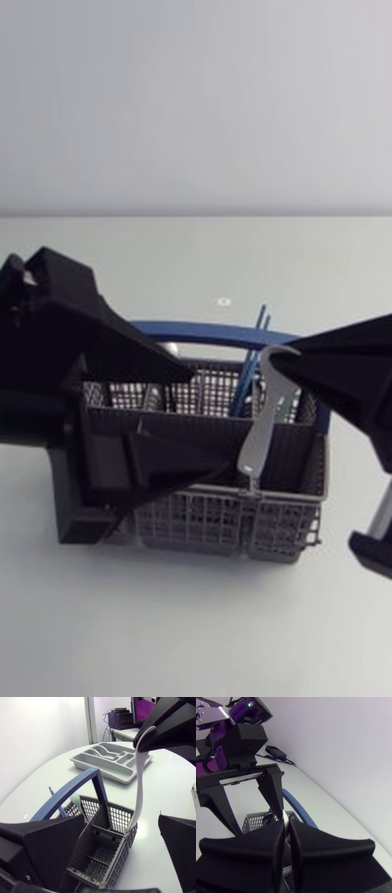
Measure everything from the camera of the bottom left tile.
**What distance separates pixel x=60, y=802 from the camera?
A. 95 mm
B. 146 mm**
B

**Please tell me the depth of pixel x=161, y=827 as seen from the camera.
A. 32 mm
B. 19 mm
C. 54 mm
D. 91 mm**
D

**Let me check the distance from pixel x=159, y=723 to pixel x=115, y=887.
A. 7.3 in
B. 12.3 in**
B

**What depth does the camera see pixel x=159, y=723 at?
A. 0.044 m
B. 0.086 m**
B

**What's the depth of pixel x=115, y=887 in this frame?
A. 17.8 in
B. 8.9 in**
B

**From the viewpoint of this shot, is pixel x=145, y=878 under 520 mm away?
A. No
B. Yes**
B

